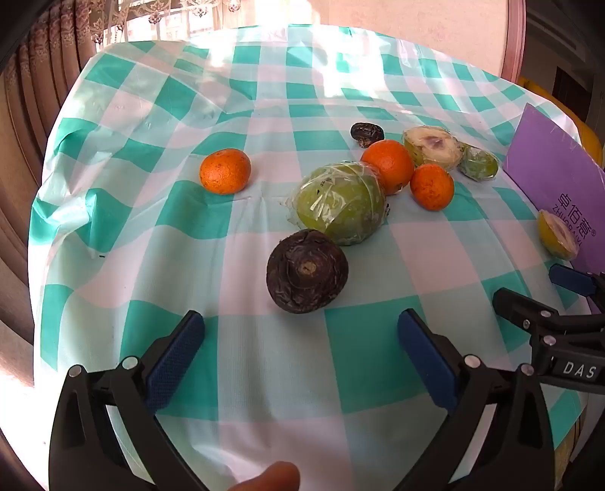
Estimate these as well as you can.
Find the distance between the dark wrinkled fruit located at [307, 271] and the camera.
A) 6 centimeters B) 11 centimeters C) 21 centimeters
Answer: B
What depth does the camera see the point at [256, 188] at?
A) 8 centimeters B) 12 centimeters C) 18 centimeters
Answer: C
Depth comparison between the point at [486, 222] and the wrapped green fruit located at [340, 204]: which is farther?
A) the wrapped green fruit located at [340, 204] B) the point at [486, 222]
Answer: B
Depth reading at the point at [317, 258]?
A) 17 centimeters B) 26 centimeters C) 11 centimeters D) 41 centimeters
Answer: C
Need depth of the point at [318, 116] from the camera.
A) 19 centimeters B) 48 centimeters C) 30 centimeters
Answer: C
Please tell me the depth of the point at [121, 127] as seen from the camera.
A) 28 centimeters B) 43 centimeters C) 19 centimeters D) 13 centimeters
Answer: C
